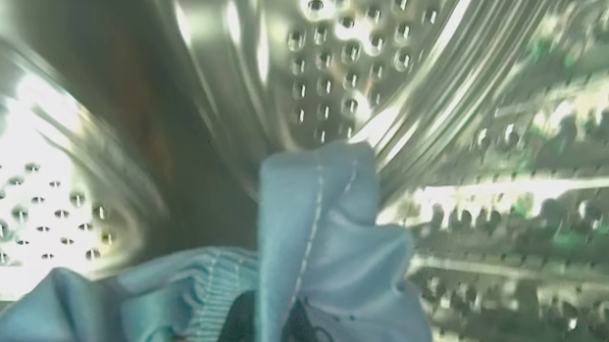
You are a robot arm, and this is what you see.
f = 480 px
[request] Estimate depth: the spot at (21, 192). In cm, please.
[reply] Roughly 26.9 centimetres from the viewpoint.
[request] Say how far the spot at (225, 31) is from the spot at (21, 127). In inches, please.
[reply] 4.6 inches or so.
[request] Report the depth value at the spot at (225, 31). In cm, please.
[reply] Close to 24.5 centimetres.
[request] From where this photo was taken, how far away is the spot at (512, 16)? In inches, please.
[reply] Estimated at 10.6 inches.
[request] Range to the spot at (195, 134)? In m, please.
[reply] It's 0.271 metres away.
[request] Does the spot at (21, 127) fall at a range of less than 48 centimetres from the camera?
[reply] yes
